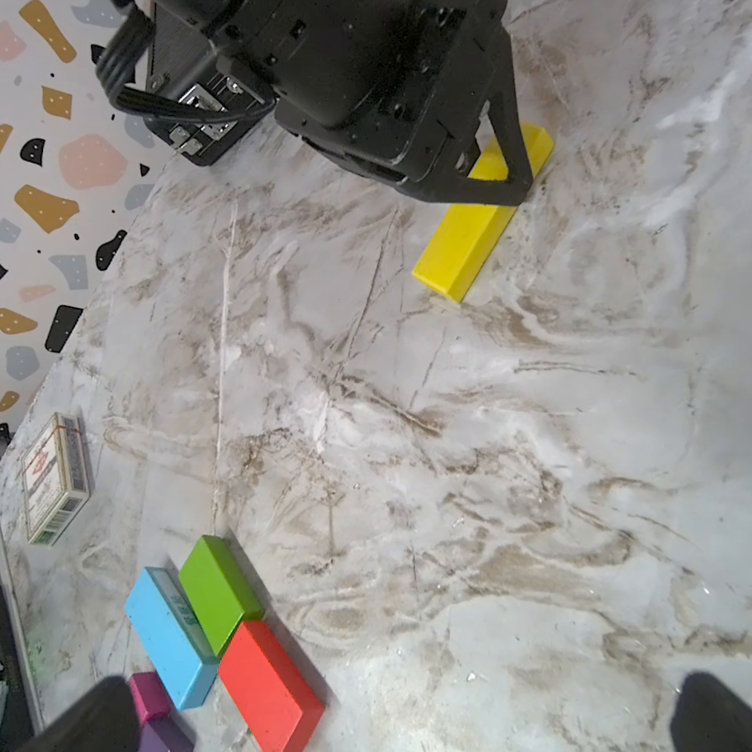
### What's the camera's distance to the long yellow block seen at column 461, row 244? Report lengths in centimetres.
It's about 27.9 centimetres away.

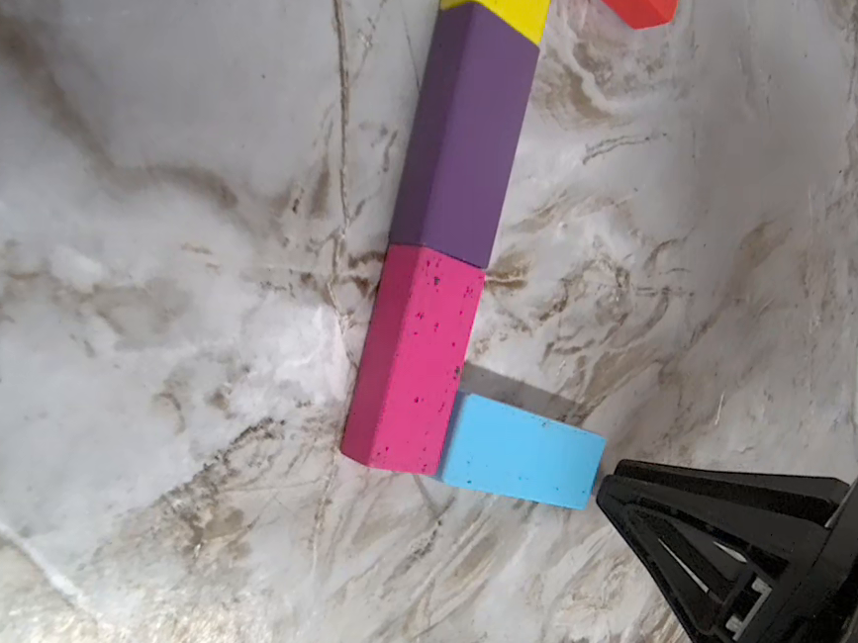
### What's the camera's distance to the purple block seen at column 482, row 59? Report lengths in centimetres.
It's about 18.2 centimetres away.

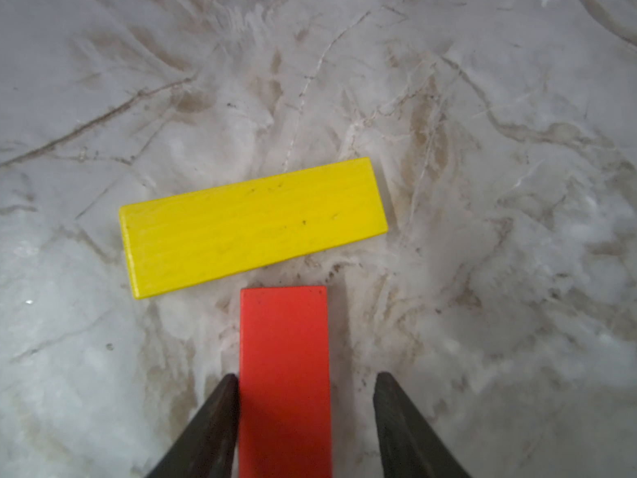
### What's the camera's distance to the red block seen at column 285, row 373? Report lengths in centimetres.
It's about 8.7 centimetres away.

